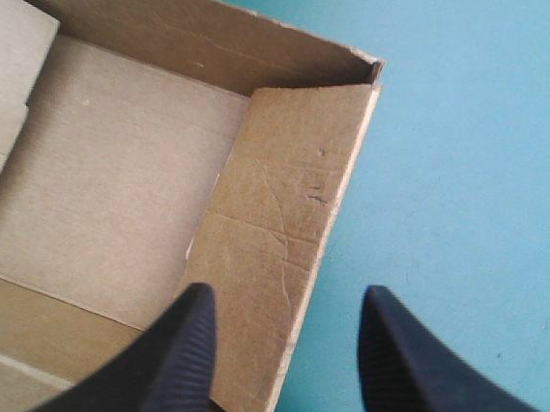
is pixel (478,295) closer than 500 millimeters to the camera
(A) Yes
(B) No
(A)

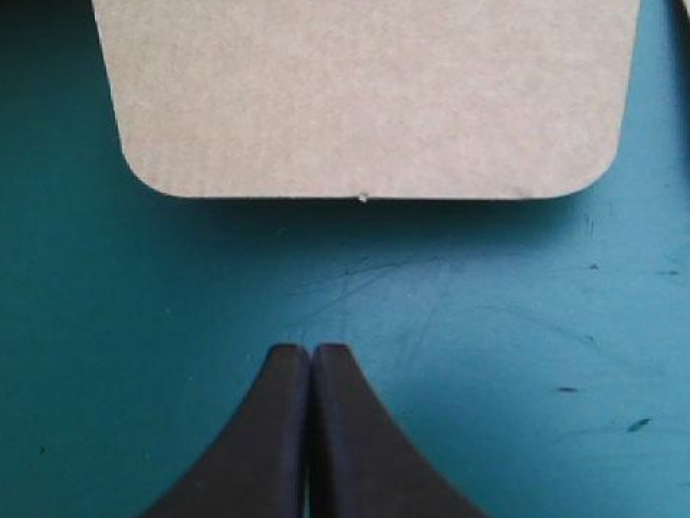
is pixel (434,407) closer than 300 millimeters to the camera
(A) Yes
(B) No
(A)

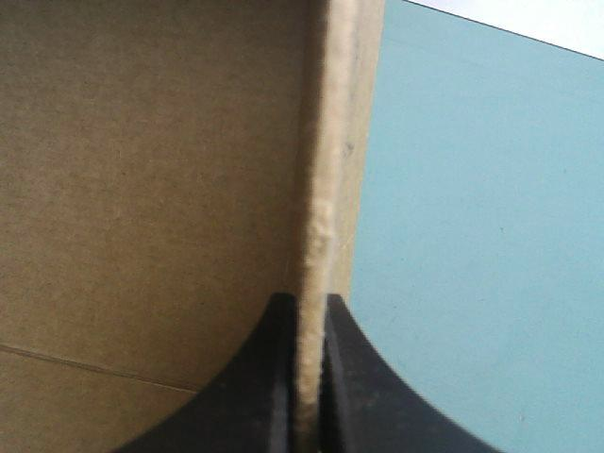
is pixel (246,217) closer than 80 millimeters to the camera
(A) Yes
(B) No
(B)

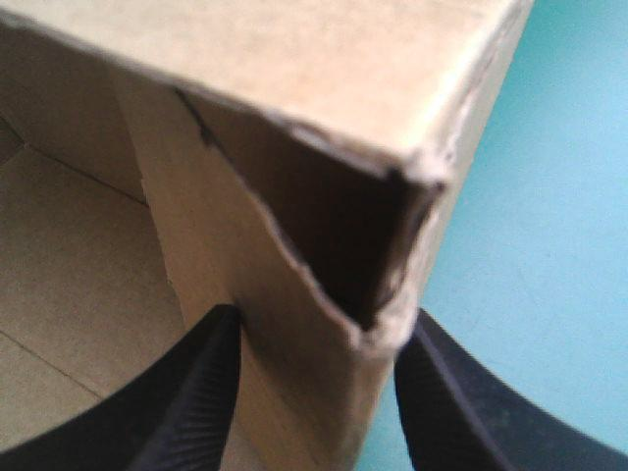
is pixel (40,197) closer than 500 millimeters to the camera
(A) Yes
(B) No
(A)

